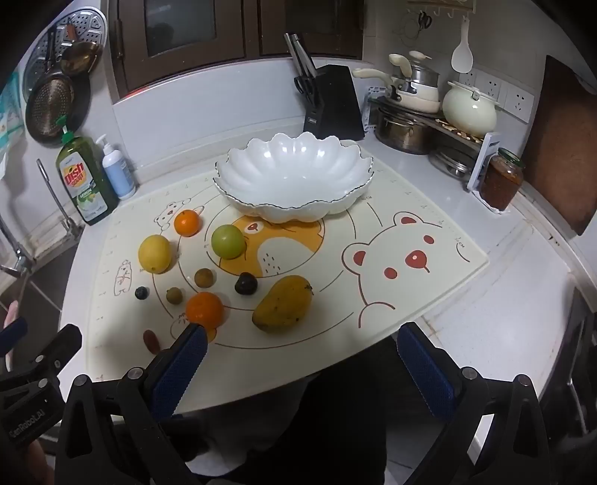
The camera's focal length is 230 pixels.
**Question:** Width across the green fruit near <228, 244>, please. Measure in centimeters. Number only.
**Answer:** 4.7

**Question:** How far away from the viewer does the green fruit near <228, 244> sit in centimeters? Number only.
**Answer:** 30.2

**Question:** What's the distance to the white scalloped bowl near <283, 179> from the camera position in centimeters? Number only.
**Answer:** 44.9

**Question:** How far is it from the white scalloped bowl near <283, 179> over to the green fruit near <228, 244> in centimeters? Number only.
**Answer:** 21.2

